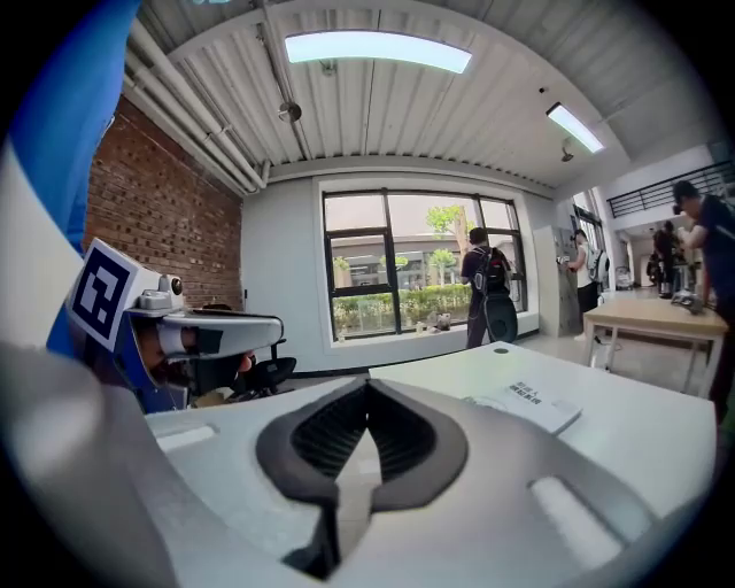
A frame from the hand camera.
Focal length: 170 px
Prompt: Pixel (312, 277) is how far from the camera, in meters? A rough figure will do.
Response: It's about 2.15 m away.

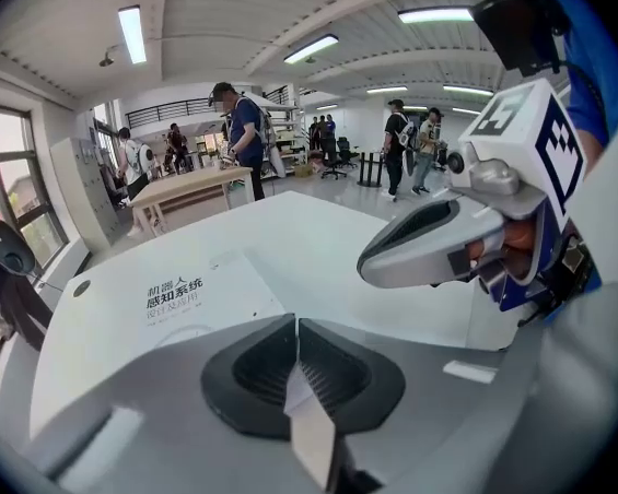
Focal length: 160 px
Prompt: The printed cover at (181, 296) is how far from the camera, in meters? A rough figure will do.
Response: It's about 0.20 m away.

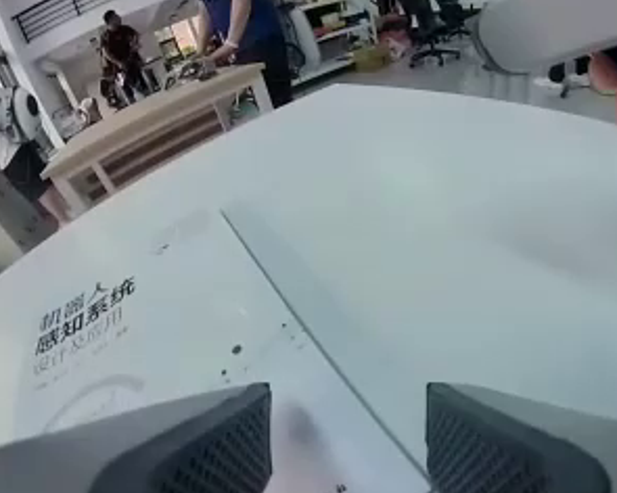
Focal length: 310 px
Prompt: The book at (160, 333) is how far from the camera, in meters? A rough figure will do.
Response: It's about 0.18 m away.

